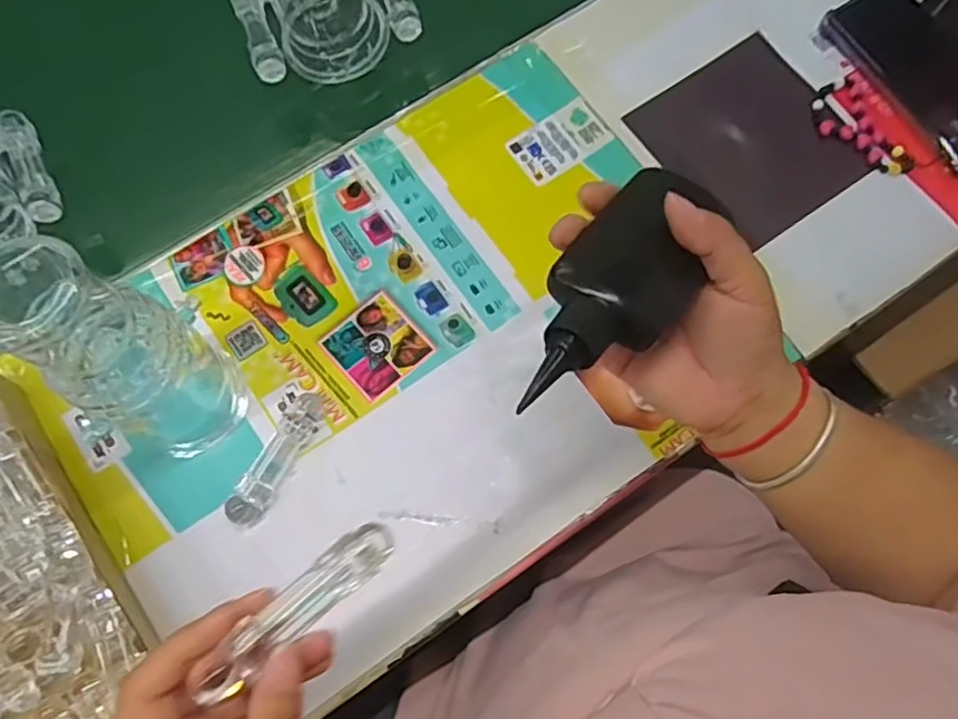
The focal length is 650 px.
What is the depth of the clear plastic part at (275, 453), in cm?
43.2
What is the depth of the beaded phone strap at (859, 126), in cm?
49.3
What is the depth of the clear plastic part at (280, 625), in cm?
27.1
